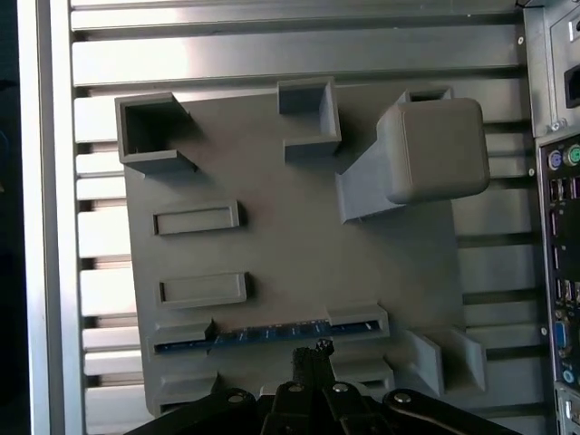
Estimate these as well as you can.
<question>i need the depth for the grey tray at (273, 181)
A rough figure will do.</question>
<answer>It's 24 cm away.</answer>
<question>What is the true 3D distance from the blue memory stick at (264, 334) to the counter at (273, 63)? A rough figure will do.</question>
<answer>Estimated: 18 cm.</answer>
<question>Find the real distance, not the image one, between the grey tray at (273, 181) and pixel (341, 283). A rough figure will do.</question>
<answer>Just about 8 cm.</answer>
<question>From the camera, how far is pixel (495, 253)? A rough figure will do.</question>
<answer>Maybe 25 cm.</answer>
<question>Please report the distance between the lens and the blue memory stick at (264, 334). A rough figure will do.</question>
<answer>It's about 22 cm away.</answer>
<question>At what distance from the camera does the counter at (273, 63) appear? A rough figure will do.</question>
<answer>Roughly 25 cm from the viewpoint.</answer>
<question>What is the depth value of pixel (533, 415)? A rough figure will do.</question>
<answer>Around 25 cm.</answer>
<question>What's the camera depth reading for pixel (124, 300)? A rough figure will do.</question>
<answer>Estimated at 24 cm.</answer>
